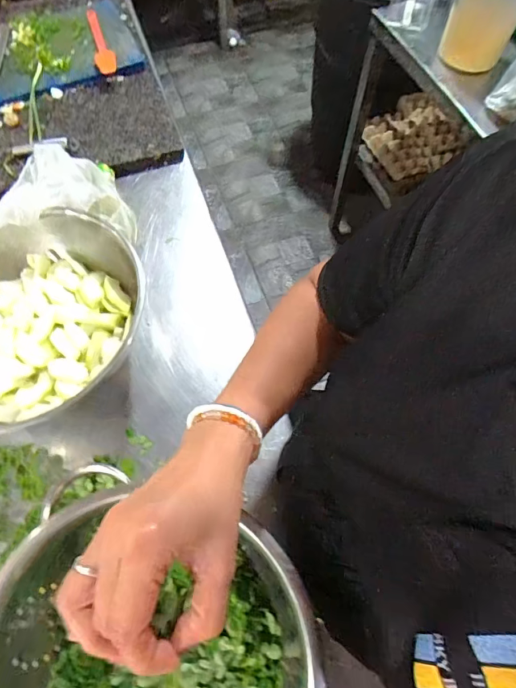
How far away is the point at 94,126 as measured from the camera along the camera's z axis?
0.819 meters

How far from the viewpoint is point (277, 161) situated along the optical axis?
7.367ft

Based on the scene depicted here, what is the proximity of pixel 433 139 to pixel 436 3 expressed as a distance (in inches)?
14.62

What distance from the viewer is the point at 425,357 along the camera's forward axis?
22.6 cm

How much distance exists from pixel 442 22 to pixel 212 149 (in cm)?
128.2

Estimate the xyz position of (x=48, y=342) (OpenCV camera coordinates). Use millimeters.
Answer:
(-264, 0, 520)

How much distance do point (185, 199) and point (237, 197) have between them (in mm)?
1321

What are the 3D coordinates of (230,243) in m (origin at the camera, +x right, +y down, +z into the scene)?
(-0.127, -0.436, 1.856)

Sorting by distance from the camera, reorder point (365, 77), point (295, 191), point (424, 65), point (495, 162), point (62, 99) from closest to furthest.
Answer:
point (495, 162), point (62, 99), point (424, 65), point (365, 77), point (295, 191)

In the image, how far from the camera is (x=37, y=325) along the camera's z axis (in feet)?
1.747

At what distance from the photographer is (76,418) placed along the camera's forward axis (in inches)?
21.83

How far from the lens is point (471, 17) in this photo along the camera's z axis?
1039 mm

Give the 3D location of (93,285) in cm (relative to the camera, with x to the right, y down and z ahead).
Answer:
(-23.1, -7.9, 58.4)

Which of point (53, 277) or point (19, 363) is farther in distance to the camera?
point (53, 277)

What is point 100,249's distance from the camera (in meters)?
0.606

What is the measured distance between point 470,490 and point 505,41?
137.5cm

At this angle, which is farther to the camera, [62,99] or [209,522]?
[62,99]

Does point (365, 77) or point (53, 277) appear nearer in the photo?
point (53, 277)

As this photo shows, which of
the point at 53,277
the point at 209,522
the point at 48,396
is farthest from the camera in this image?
the point at 53,277

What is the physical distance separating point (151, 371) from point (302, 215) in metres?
1.583

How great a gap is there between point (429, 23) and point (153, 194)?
1.032 metres

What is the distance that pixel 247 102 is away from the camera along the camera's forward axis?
8.053ft

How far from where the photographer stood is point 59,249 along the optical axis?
610mm
